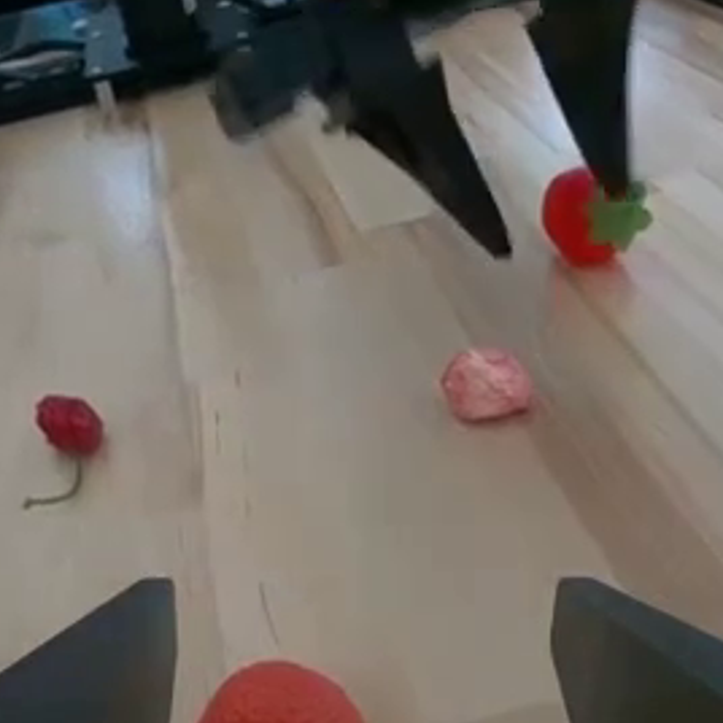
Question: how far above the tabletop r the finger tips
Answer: 4.3in

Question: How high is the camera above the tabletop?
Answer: 7.7in

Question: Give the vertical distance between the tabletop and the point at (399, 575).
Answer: 0.0in

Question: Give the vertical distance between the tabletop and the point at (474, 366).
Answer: 0.6in

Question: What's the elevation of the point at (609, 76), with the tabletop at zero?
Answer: 3.4in

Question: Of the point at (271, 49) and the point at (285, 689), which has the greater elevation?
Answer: The point at (271, 49)

